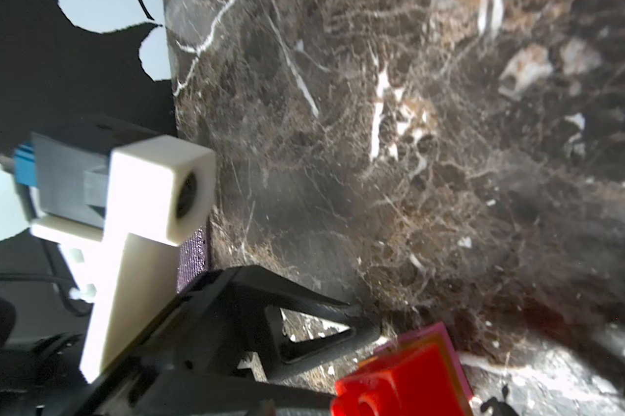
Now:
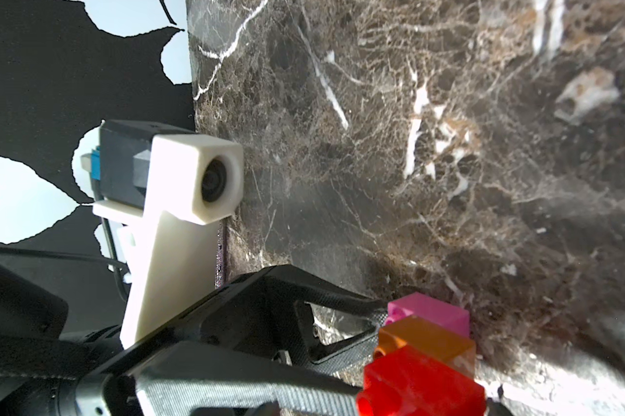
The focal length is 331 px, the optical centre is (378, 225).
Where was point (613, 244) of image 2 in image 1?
[553, 211]
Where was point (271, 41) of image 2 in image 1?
[244, 33]
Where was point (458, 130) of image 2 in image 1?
[416, 111]
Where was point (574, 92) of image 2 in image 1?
[514, 69]
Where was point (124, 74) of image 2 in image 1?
[102, 70]
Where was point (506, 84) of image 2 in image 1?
[457, 64]
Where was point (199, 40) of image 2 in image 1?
[176, 35]
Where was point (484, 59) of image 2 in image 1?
[436, 41]
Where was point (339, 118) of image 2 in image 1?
[310, 106]
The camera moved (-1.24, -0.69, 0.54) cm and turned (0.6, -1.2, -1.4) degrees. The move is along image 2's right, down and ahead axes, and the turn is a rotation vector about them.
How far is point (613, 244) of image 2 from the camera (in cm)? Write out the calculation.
Match in image 1: (553, 211)
Lens distortion: small
Without the rotation = (553, 211) rotated by (-0.6, 1.2, 1.4) degrees = (562, 219)
Disparity in x = 562 - 613 = -51 px
Pixels from centre = 562 - 378 = 184 px
Depth = (focal length × move right - pixels from centre × move ahead) / disparity = (331 × (-1.24) - 184 × 0.54) / (-51) = (-410.44 - 99.36) / (-51) = -509.8 / (-51) = 10.0 cm
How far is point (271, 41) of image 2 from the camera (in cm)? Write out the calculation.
Match in image 1: (244, 33)
Lens distortion: small, but non-square pixels can throw off triangulation
Depth ≈ 25.4 cm
